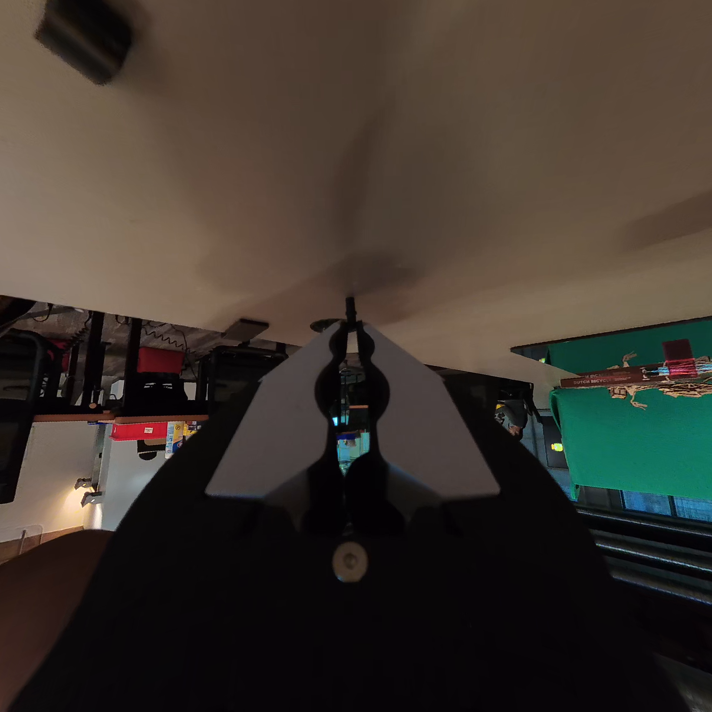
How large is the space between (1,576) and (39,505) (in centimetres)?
526.6

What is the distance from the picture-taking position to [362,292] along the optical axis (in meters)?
0.149

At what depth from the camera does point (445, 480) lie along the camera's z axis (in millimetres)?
67

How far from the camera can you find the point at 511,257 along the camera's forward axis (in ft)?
0.390

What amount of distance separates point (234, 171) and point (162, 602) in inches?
3.45

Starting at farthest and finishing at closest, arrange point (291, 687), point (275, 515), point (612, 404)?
point (612, 404)
point (275, 515)
point (291, 687)

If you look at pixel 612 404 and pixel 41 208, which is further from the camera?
pixel 612 404

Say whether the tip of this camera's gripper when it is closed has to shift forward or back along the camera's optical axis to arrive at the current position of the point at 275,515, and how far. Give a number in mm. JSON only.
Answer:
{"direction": "back", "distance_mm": 93}

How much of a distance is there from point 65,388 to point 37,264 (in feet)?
11.958

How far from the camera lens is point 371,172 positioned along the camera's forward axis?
0.247ft

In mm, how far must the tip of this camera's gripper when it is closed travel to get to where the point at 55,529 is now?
5734

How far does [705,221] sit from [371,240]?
0.111 m

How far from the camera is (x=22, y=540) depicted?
3.514 m

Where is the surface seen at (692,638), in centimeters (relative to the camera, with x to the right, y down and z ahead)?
(360.4, 302.4, 320.3)

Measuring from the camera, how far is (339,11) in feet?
0.148

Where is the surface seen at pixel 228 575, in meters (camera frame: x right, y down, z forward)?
(-0.021, 0.035, 0.048)

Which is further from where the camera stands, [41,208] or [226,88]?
[41,208]

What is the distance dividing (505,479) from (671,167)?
89mm

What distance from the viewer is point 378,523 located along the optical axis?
0.140 metres

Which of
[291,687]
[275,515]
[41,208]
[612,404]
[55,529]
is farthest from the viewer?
[55,529]

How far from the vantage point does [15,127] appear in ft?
0.201

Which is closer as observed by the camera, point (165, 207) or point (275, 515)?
point (275, 515)

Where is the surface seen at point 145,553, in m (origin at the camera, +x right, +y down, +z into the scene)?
(-0.038, 0.036, 0.054)

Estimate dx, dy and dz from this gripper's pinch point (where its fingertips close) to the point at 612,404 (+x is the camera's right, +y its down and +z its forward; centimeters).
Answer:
(64.7, 13.6, 60.2)

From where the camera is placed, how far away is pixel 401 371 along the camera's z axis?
0.329ft

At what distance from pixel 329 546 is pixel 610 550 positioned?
6.414m

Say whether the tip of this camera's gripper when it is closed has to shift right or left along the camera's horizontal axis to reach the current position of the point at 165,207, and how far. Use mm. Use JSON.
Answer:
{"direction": "left", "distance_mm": 54}
